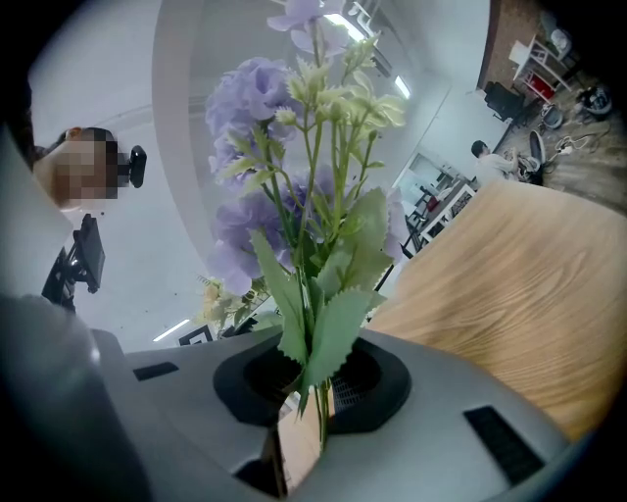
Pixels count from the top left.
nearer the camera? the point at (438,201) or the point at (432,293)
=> The point at (432,293)
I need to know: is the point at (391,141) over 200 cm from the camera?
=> Yep
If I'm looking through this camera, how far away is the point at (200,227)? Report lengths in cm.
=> About 118.1 cm
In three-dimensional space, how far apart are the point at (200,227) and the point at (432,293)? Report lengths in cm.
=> About 168.7 cm
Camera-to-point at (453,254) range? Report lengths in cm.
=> About 44.7 cm
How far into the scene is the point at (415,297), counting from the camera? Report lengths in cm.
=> About 48.5 cm
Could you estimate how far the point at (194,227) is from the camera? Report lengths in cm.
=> About 113.1 cm
